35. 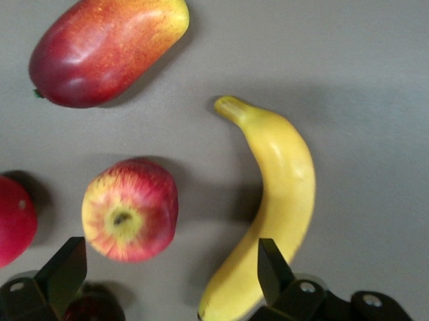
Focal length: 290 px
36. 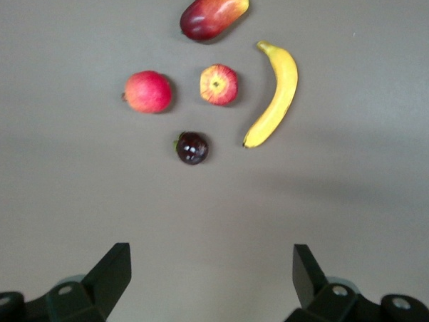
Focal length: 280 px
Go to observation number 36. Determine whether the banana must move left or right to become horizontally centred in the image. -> Left.
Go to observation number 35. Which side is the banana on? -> Right.
